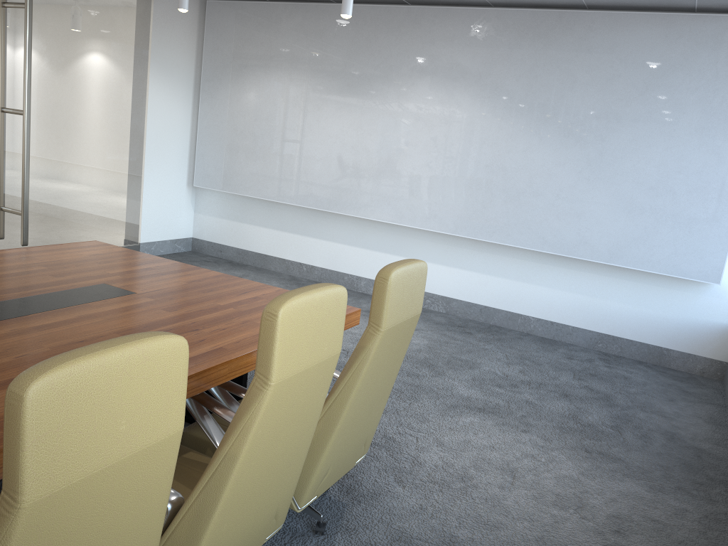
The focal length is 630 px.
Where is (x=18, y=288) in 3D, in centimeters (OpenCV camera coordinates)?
(-184, 8, 337)

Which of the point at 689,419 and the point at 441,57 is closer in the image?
the point at 689,419

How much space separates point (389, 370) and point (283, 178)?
562 cm

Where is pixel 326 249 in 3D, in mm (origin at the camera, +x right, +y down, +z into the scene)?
(-489, -303, 8261)

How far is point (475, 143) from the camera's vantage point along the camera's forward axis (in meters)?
6.98

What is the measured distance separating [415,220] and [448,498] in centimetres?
430

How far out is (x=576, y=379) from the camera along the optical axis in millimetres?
5816

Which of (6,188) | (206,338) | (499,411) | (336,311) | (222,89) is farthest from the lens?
(222,89)

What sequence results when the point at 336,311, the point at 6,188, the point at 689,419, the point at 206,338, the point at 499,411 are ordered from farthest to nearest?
the point at 6,188
the point at 689,419
the point at 499,411
the point at 206,338
the point at 336,311

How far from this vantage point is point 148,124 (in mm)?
8087

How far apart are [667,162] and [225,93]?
547 centimetres

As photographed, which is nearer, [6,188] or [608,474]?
[608,474]

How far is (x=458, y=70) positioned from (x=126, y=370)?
249 inches

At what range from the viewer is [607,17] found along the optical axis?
6227 mm

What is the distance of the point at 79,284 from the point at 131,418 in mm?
2472

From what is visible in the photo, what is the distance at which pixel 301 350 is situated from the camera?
2006mm

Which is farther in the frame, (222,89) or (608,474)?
(222,89)

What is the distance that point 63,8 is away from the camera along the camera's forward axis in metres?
6.73

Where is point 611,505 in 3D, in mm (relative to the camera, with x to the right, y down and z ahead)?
(1456, 1364, 3704)

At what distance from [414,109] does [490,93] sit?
90 centimetres

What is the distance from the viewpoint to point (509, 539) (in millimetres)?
3234

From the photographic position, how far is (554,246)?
6735 millimetres

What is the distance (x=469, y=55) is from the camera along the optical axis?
6.88 metres
